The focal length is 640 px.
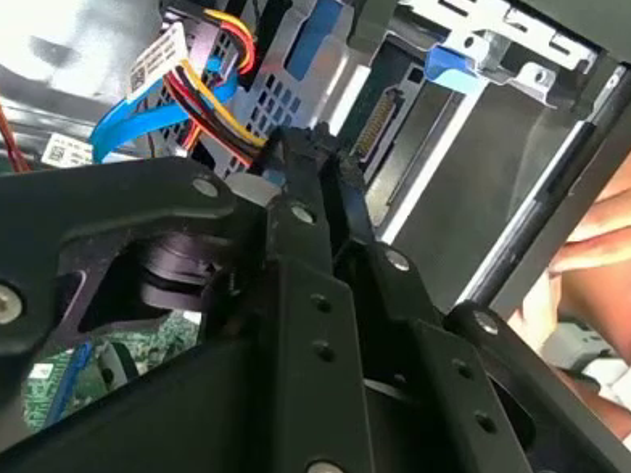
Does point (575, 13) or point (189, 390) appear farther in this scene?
point (575, 13)

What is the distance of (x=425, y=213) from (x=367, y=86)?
105 millimetres

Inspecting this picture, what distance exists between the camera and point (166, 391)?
0.242 ft

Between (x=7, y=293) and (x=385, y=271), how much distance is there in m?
0.072

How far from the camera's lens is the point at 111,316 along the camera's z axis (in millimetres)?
104

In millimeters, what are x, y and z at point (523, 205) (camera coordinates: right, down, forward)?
(72, -11, 228)

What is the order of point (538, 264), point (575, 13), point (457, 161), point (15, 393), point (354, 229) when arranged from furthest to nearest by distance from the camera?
point (457, 161), point (538, 264), point (575, 13), point (354, 229), point (15, 393)

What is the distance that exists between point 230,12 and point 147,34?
65mm

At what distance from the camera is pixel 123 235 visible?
0.093 meters

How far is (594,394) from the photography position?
0.796 meters

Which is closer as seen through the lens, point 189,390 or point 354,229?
point 189,390

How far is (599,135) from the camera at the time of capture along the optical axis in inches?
8.56

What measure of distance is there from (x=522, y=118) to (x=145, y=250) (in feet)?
0.588

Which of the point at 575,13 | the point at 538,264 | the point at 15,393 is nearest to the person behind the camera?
the point at 15,393

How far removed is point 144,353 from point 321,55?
0.254m

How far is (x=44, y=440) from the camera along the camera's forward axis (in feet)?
0.202

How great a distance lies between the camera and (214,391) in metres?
0.077

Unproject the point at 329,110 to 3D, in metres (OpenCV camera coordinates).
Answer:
(0.004, -0.038, 0.193)

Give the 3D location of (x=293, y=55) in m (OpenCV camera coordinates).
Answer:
(-0.007, -0.061, 0.215)

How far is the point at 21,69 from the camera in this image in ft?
0.908

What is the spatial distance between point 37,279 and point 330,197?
0.269 ft

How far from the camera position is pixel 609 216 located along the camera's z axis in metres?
0.465
